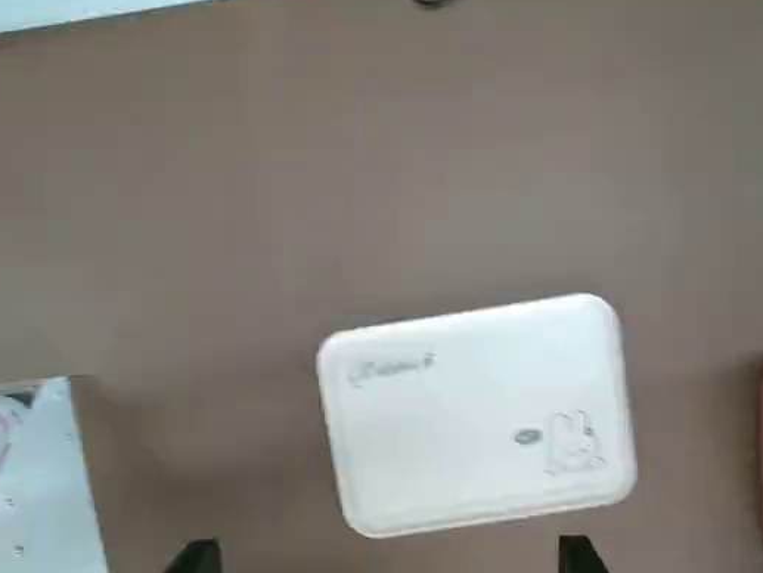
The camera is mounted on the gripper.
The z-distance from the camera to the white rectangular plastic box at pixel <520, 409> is 59.2 cm.
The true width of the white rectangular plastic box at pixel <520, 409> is 30.9 cm.
